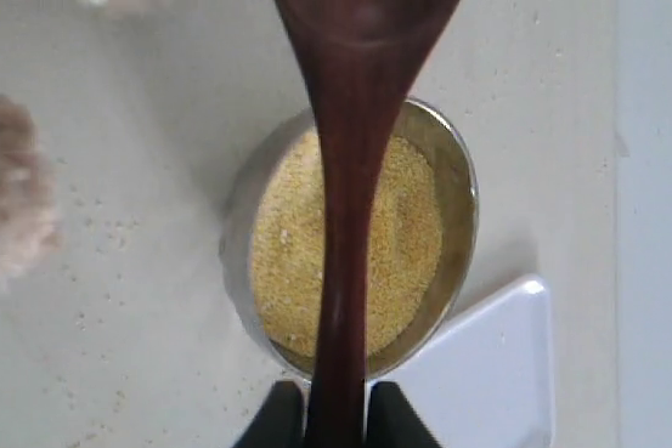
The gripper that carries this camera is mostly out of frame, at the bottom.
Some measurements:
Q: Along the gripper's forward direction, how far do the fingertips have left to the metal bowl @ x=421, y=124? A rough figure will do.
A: roughly 19 centimeters
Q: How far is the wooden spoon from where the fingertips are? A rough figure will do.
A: roughly 7 centimeters
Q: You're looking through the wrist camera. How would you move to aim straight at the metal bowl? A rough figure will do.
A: right 4 centimeters / up 4 centimeters
